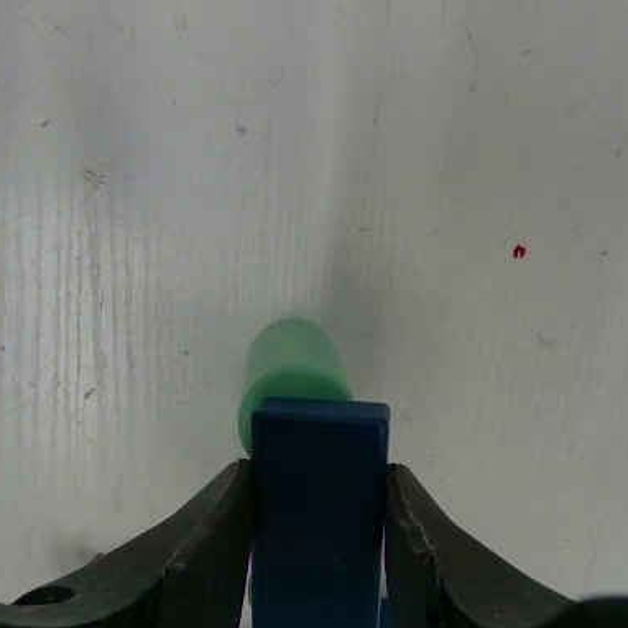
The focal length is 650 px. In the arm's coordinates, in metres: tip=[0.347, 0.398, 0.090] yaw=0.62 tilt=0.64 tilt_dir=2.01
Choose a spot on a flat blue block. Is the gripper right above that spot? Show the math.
Flat blue block: pixel (318, 494)
Where the gripper would land: (320, 475)
Error right in the image: about -0.001 m
Error up in the image: about 0.000 m
Image right, in the arm's axes = (cos(yaw), sin(yaw)) = (cos(0.62), sin(0.62)) = (0.814, 0.581)
Image up, in the arm's axes = (-sin(yaw), cos(yaw)) = (-0.581, 0.814)
Move = error right * image right + error up * image up = -0.001 * (0.814, 0.581) + 0.000 * (-0.581, 0.814) = (-0.001, -0.001) m
Target = tip + move = (0.347, 0.398) + (-0.001, -0.001) = (0.346, 0.397) m
Distance to move = sqrt((-0.001)^2 + (-0.001)^2) = 0.001 m
Lined up (within 0.02 m)? 0.001 < 0.02, so yes
